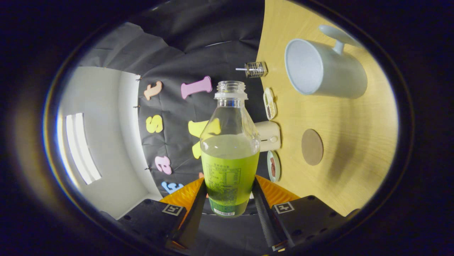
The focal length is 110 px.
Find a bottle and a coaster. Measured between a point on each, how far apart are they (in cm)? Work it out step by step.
Bottle: pixel (230, 153), depth ≈ 8.0 cm
Coaster: pixel (312, 147), depth ≈ 24.5 cm
Offset in the image plane ≈ 22.3 cm
Depth offset = 24.5 - 8.0 = 16.5 cm
Total distance = √(offset in the image plane² + depth offset²) = √(22.3² + 16.5²) = 27.7 cm
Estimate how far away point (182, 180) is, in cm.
95.8
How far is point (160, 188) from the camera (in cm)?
101.3
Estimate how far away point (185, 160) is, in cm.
93.5
